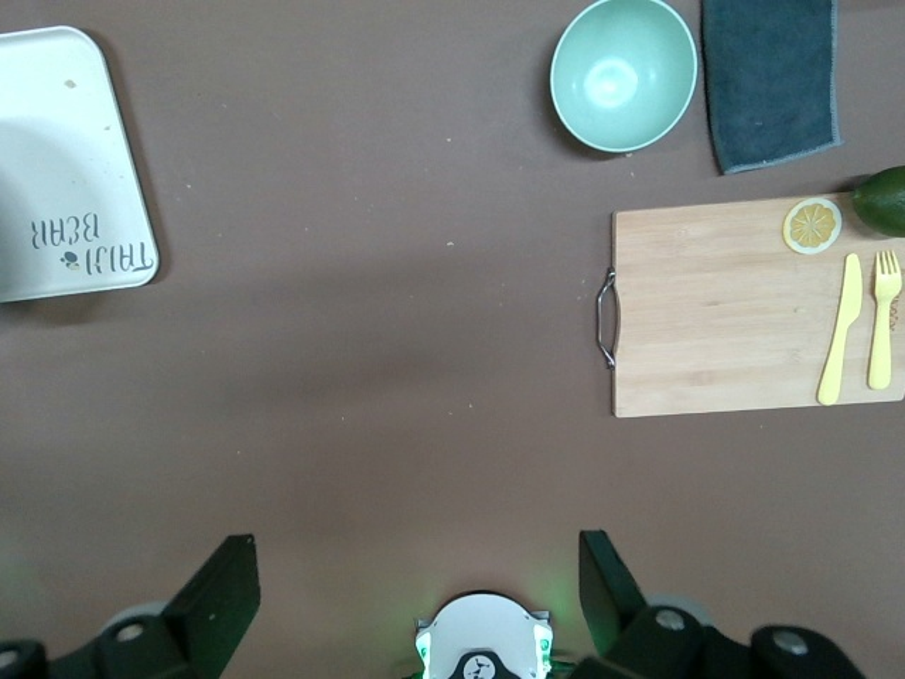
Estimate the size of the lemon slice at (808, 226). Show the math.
Physical size ≈ 5.8 cm
Opposite edges: (784, 226), (840, 226)
Size in pixels = 840 - 784 = 56 px
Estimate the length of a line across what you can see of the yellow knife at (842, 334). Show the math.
Physical size ≈ 16.5 cm
Opposite edges: (827, 405), (858, 261)
Size in pixels = √((858 - 827)² + (405 - 261)²) = 147 px
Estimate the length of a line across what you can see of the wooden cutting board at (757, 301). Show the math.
Physical size ≈ 23.4 cm
Opposite edges: (752, 202), (763, 407)
Size in pixels = √((763 - 752)² + (407 - 202)²) = 205 px
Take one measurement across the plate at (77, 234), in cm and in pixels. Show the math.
Physical size ≈ 27.4 cm
Opposite edges: (79, 31), (79, 292)
Size in pixels = 292 - 31 = 261 px
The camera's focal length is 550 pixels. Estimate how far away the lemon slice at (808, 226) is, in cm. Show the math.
Distance = focal length · physical size / size in pixels = 550 · 5.8 / 56 = 57.0 cm
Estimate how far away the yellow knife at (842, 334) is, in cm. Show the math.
Distance = focal length · physical size / size in pixels = 550 · 16.5 / 147 = 61.7 cm
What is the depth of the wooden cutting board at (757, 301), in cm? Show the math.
Distance = focal length · physical size / size in pixels = 550 · 23.4 / 205 = 62.8 cm
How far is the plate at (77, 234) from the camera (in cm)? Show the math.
Distance = focal length · physical size / size in pixels = 550 · 27.4 / 261 = 57.7 cm
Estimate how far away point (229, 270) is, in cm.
62.0
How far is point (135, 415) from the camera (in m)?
0.677
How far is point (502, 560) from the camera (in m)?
0.716
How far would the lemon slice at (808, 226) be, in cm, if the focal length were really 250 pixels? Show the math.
Distance = focal length · physical size / size in pixels = 250 · 5.8 / 56 = 25.9 cm
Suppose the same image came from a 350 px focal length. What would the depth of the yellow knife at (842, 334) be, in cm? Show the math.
Distance = focal length · physical size / size in pixels = 350 · 16.5 / 147 = 39.3 cm
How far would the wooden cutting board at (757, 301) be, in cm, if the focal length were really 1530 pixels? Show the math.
Distance = focal length · physical size / size in pixels = 1530 · 23.4 / 205 = 174.6 cm
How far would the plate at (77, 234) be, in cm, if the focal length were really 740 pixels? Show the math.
Distance = focal length · physical size / size in pixels = 740 · 27.4 / 261 = 77.7 cm
